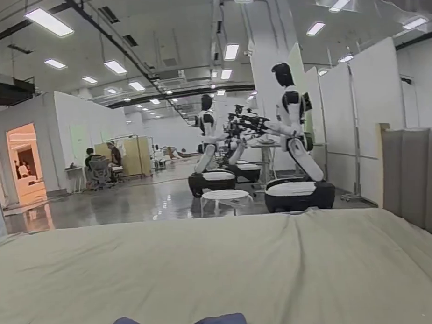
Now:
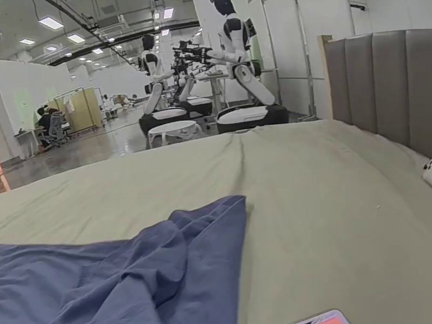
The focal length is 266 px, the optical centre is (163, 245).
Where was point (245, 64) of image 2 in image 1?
[299, 138]
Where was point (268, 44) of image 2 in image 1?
[320, 117]
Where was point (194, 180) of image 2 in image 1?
[254, 265]
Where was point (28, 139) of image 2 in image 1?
[78, 175]
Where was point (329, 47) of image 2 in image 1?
[386, 136]
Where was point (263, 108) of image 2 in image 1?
[312, 184]
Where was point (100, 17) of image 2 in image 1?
[162, 69]
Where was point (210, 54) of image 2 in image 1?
[267, 125]
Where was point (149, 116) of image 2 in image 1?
[199, 176]
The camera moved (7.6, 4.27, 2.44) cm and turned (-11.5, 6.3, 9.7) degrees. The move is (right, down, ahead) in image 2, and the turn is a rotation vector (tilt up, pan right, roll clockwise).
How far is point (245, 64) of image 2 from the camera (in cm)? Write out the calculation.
In image 1: (299, 138)
Lens distortion: too large to triangulate
Estimated depth ≈ 205.8 cm
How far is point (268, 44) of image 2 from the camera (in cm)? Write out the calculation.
In image 1: (320, 117)
Lens distortion: too large to triangulate
Estimated depth ≈ 317.3 cm
